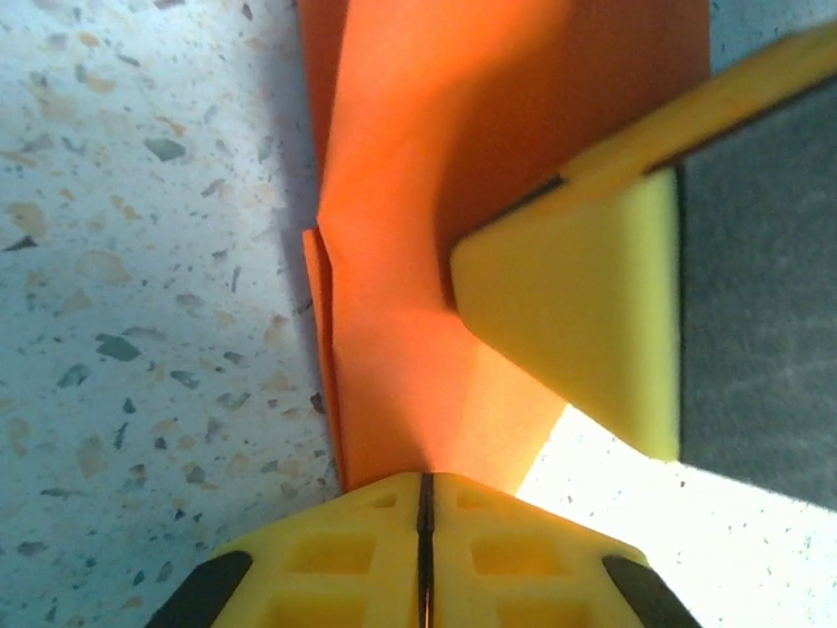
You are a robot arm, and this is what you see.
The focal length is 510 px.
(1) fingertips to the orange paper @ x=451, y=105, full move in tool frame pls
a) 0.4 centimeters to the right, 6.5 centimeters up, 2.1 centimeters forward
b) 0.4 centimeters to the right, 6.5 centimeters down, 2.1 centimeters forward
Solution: a)
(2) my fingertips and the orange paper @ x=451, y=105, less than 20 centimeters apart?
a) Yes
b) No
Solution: a)
